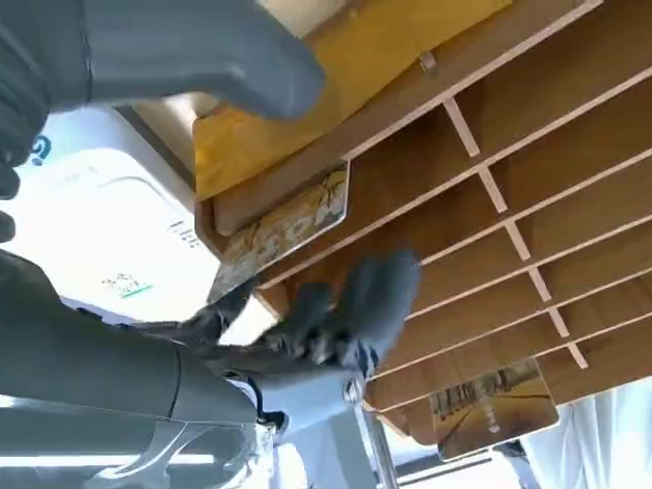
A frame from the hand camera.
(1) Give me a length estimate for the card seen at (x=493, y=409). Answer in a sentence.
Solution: At its longest, the card seen at (x=493, y=409) measures roughly 0.051 m.
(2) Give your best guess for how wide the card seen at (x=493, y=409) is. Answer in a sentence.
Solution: The estimated width of the card seen at (x=493, y=409) is 0.030 m.
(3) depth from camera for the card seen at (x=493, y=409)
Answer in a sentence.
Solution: In this image, the depth of the card seen at (x=493, y=409) is roughly 0.194 m.
